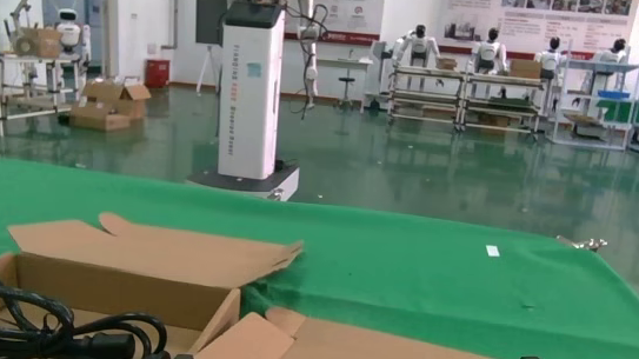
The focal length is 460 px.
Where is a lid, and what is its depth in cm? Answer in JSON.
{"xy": [197, 258], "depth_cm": 55.5}
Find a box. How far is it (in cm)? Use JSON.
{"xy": [521, 67], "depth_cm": 580.0}
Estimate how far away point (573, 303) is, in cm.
56.2
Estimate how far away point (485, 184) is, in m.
3.862
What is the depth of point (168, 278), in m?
0.457
